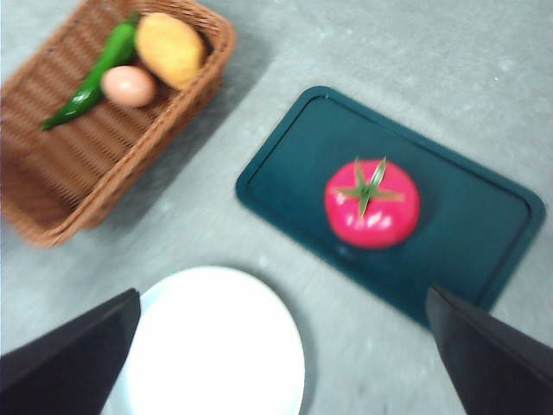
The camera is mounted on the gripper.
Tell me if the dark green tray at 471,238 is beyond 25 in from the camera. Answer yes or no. No
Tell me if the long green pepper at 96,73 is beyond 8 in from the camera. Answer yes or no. Yes
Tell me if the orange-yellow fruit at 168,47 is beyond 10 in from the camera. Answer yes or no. Yes
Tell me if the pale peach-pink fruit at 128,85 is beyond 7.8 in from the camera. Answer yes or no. Yes
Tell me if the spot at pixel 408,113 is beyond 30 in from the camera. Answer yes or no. No
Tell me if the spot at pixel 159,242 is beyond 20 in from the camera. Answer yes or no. No
